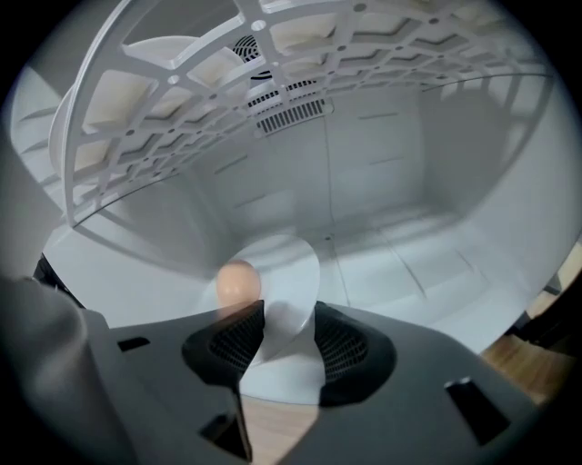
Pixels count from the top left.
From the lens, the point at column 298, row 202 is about 20 centimeters away.
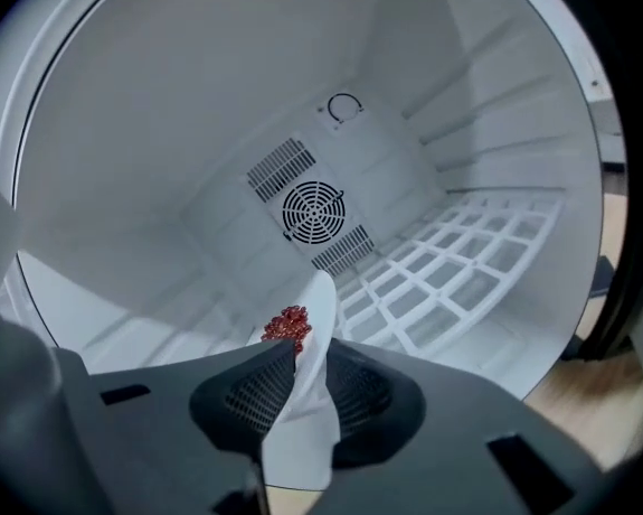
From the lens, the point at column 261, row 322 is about 25 centimeters away.
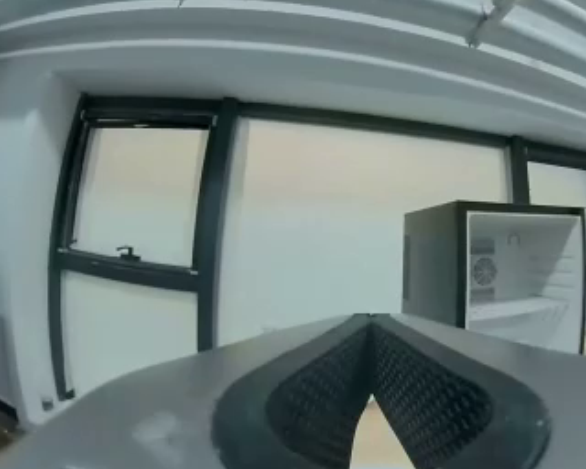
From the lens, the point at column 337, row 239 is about 133 centimeters away.
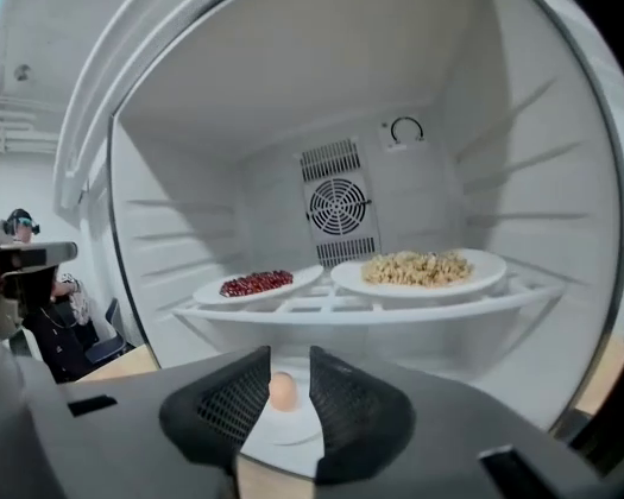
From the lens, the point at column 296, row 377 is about 25 centimeters away.
